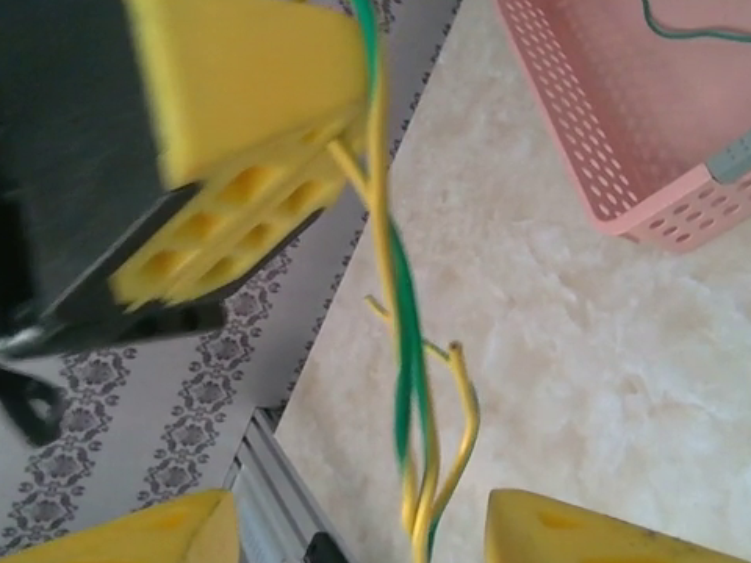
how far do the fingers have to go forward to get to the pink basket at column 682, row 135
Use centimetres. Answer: 33.4 cm
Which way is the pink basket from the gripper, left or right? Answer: Right
